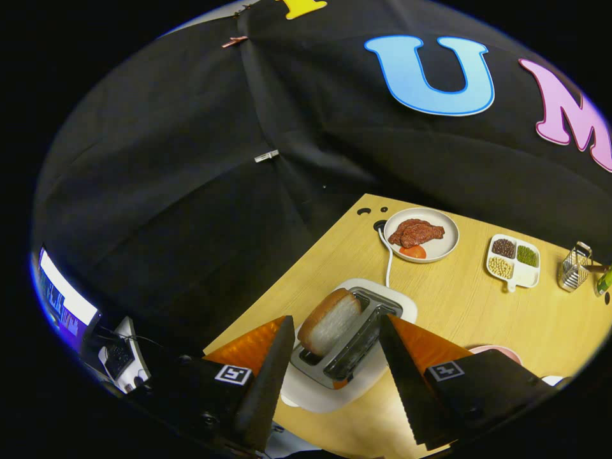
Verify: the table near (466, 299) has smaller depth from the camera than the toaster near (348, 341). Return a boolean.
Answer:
False
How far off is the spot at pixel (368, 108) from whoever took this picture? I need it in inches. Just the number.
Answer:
19.1
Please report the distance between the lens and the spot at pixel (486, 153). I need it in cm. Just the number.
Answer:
34.0
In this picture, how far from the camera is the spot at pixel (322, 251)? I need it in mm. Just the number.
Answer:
580
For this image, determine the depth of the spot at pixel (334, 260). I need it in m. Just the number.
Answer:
0.537
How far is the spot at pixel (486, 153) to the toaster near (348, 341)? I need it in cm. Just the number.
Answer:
55.9
